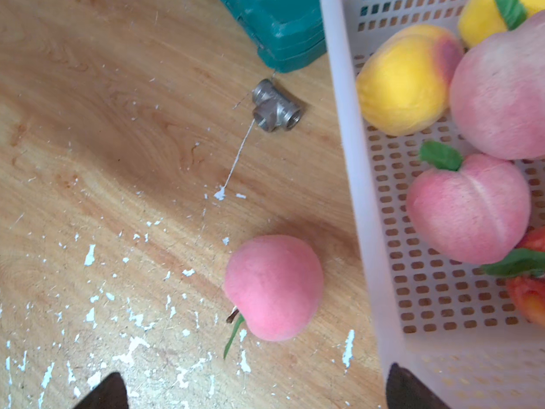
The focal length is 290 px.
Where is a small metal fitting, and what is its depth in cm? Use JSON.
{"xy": [276, 111], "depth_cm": 28.3}
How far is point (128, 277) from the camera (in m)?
0.28
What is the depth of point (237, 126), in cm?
31.0
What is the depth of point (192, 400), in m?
0.25
